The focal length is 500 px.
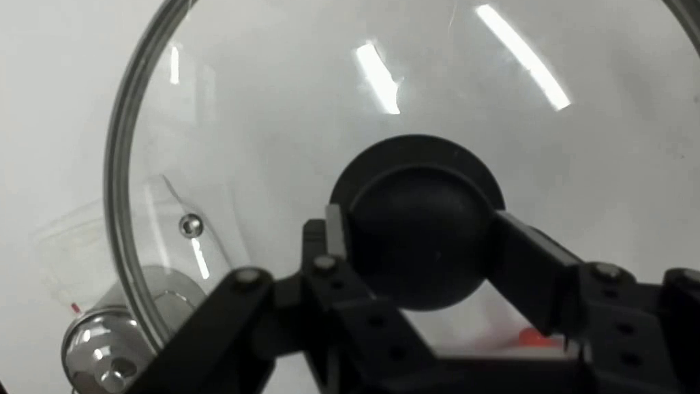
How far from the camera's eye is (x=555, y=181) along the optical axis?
1.104 ft

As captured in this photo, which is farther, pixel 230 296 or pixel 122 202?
pixel 122 202

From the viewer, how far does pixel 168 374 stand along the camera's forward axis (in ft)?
0.288

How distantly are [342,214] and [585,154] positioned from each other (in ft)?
0.769

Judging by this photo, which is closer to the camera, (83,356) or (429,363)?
(429,363)

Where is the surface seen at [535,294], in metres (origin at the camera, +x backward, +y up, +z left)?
(-0.136, -0.026, -0.049)

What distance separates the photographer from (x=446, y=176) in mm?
156

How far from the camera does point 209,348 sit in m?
0.094

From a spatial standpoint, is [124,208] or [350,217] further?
[124,208]

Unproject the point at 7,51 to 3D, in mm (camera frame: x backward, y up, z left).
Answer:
(-364, 111, 260)

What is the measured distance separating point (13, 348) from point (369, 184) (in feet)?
1.553

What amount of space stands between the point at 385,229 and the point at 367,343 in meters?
0.065

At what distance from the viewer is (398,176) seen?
156 millimetres

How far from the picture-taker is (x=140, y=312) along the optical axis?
21.1 centimetres

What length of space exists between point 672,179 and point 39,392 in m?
0.573

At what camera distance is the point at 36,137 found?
0.386m

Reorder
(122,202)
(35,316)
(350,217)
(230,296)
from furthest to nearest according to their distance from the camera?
(35,316)
(122,202)
(350,217)
(230,296)

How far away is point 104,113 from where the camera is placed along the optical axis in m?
0.375

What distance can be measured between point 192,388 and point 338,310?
0.032 metres

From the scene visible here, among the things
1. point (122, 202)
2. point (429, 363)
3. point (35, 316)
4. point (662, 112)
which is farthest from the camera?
point (35, 316)

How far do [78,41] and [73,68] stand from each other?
2.1 cm

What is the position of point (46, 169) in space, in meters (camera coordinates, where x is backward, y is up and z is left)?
(-0.396, 0.023, 0.248)

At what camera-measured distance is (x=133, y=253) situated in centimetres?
21.2
